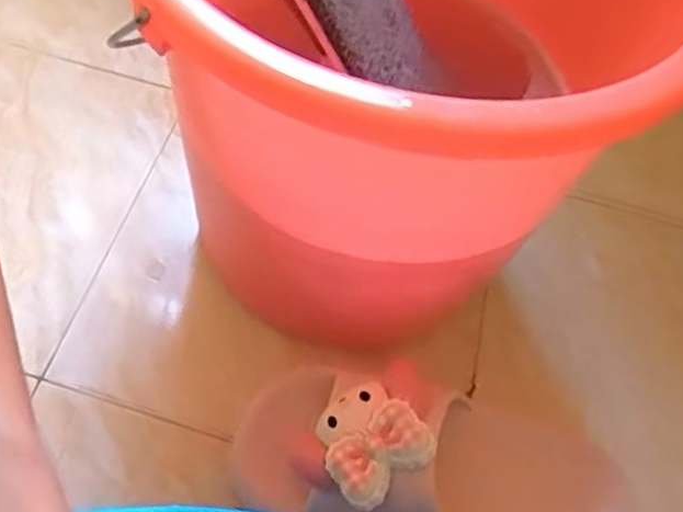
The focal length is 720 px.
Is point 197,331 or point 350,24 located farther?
point 197,331

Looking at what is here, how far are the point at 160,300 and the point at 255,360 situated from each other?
93 millimetres

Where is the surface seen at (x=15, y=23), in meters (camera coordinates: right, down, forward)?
(-0.334, -0.237, 0.690)

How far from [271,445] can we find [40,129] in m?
0.353

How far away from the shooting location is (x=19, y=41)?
67.7 centimetres

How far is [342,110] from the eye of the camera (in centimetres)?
28.3

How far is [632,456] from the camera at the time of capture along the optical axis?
54.5 cm

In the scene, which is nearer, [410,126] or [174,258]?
[410,126]

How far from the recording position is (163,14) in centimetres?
29.9

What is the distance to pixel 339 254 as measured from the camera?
16.16 inches

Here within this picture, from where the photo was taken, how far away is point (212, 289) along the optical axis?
56.1 cm

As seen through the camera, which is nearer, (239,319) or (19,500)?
(19,500)

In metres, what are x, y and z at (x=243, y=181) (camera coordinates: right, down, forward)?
(-0.054, -0.041, 0.390)

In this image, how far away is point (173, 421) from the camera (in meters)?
0.509

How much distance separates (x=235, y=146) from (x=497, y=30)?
278 mm

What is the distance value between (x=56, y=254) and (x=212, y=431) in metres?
0.198

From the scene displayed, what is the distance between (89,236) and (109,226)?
0.70 inches

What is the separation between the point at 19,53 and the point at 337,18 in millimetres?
431

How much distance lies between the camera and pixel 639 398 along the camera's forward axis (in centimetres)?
57.1

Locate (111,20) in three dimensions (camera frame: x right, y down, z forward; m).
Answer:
(-0.237, -0.242, 0.702)

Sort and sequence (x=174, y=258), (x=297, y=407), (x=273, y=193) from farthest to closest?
1. (x=174, y=258)
2. (x=297, y=407)
3. (x=273, y=193)

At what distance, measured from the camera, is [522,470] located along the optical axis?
0.494 meters

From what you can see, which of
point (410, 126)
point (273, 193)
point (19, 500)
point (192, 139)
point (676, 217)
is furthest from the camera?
point (676, 217)
